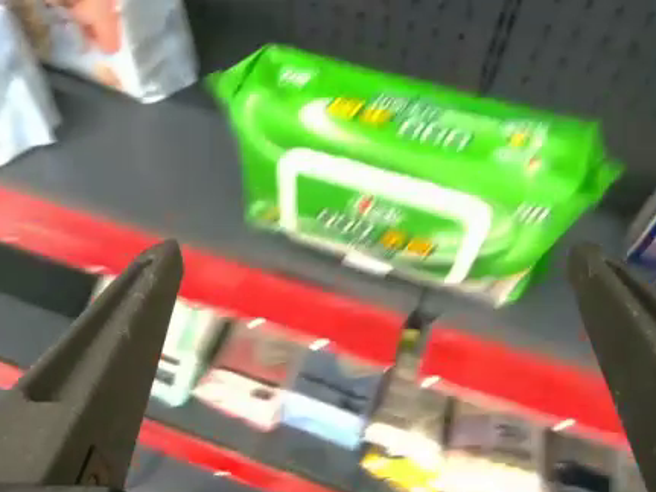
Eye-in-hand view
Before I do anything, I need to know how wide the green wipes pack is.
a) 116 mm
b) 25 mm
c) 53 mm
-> a
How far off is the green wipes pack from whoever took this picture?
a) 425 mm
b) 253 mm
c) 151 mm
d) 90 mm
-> b
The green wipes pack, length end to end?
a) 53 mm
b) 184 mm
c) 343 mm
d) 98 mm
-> b
